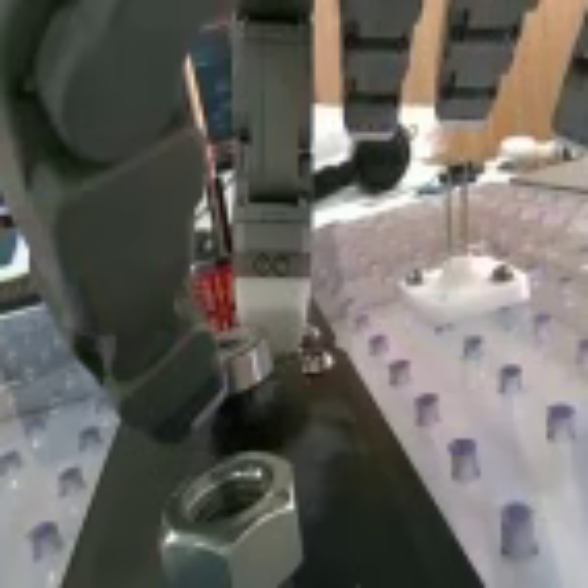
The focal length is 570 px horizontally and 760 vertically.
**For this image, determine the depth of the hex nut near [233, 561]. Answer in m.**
~0.072 m

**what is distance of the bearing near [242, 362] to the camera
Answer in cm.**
~14.1 cm

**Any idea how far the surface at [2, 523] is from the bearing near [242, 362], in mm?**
~73 mm

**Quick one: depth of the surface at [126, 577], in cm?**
~10.3 cm

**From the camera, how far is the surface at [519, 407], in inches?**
~5.3 in

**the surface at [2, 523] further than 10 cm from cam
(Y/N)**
Y

